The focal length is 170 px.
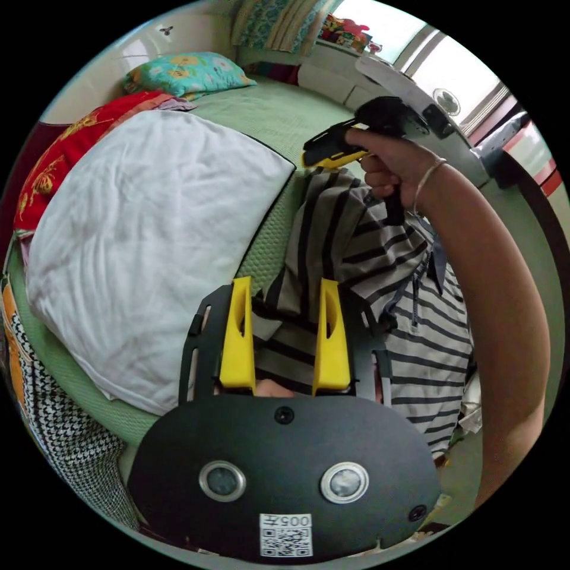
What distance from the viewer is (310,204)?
0.713 feet

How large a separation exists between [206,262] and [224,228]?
50mm

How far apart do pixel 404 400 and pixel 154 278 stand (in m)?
0.42

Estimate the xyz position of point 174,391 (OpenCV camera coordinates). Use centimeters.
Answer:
(-12.6, 11.4, 14.0)

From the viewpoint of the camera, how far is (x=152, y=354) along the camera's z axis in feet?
0.43

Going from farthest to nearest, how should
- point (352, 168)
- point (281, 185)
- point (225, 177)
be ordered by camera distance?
point (352, 168)
point (281, 185)
point (225, 177)

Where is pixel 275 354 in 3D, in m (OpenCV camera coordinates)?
(-0.015, 0.079, 0.195)

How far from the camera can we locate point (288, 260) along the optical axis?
20.1 cm

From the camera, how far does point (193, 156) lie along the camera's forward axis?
169 mm

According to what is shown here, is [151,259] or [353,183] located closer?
[151,259]

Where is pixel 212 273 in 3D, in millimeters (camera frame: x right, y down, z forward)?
(-86, -19, 180)

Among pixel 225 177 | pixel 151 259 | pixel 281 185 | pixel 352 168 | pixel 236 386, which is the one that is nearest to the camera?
pixel 236 386

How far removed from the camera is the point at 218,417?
44 millimetres

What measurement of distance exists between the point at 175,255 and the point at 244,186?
137 millimetres

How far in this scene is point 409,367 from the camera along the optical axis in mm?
243

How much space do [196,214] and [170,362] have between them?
0.563ft

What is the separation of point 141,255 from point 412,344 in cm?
43.8

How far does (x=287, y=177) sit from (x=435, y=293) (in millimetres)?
410

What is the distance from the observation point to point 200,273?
17.2cm

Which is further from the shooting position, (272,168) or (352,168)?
(352,168)

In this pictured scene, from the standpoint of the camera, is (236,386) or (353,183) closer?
(236,386)

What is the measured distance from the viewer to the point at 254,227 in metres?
0.21

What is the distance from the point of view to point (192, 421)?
41 mm
